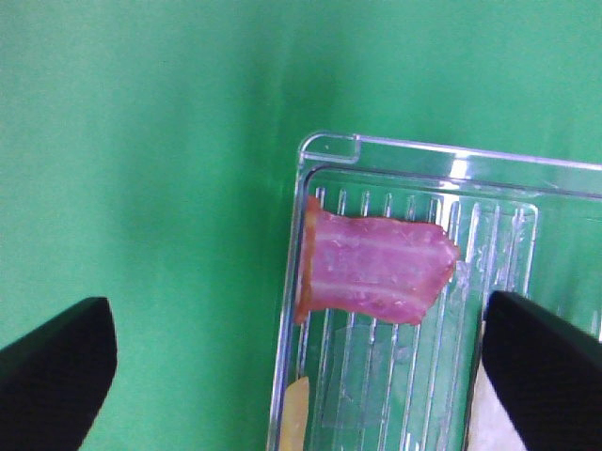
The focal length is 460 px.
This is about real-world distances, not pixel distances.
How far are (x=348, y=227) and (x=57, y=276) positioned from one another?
12.7 cm

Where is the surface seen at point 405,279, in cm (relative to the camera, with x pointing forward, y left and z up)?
(21.8, -5.0, -3.5)

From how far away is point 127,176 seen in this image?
200 millimetres

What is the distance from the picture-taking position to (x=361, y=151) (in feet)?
0.553

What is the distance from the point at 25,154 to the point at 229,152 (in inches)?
3.25

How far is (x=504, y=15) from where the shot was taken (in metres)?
0.221

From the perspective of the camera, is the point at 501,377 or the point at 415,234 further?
the point at 415,234

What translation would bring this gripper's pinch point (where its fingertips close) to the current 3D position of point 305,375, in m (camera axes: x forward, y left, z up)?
(0.098, -0.003, -0.048)

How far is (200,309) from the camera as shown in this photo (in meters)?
0.210

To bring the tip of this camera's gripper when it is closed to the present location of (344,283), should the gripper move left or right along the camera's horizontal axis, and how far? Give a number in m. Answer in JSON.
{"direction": "right", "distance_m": 0.021}

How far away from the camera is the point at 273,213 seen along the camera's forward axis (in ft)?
0.695

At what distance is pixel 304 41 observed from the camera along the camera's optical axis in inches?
8.19

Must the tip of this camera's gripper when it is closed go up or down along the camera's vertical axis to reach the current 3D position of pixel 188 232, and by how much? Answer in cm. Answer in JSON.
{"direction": "up", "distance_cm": 1.9}

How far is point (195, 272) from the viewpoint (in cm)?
20.8

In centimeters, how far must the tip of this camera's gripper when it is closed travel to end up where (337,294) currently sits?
9.1

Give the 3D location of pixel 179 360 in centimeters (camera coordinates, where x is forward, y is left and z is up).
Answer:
(21.0, 5.4, -7.0)

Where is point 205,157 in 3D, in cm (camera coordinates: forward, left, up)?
(20.5, 4.1, 2.1)

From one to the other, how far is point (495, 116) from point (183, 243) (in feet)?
0.519

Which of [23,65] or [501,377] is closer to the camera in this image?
[501,377]

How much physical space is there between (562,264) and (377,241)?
3.90 inches

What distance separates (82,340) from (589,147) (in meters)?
0.239

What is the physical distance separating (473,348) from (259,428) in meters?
0.111

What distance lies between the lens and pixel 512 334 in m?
0.108

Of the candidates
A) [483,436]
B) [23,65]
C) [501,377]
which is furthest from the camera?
[483,436]

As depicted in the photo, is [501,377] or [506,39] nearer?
[501,377]

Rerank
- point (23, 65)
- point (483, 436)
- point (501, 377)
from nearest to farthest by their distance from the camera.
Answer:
1. point (501, 377)
2. point (23, 65)
3. point (483, 436)

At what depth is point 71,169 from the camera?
19.6 cm
